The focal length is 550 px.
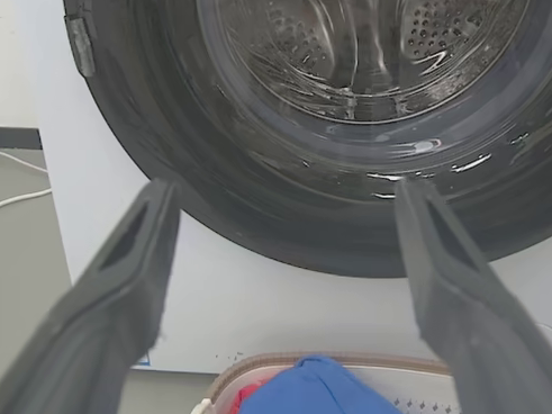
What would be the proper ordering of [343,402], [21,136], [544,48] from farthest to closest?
[21,136] > [343,402] > [544,48]

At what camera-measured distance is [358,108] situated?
0.510 meters

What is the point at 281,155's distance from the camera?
49.3cm

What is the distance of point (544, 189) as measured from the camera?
45.3 centimetres

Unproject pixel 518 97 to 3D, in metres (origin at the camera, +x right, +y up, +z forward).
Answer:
(0.213, 0.096, 0.469)

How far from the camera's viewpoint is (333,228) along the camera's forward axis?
502 millimetres

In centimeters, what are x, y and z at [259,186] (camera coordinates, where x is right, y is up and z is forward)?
(-1.5, 1.8, 49.0)

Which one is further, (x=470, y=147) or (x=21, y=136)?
(x=21, y=136)

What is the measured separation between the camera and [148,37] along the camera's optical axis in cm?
42.9

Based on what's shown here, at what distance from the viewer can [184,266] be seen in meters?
0.582

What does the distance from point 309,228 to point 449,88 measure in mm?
181

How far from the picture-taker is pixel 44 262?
90.5cm

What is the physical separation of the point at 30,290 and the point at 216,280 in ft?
1.313

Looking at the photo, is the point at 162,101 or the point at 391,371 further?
the point at 391,371

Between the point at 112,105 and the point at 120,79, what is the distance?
0.078 ft

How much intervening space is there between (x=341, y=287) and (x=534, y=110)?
259 mm

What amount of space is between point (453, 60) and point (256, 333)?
0.359 metres

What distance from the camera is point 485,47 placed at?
470 mm

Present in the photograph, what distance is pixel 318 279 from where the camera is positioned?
1.895 ft

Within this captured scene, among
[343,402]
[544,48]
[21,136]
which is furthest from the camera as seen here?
[21,136]

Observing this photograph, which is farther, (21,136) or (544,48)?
(21,136)

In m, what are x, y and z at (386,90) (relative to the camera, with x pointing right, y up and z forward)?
(0.102, 0.107, 0.500)

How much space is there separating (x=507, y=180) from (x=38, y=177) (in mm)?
926
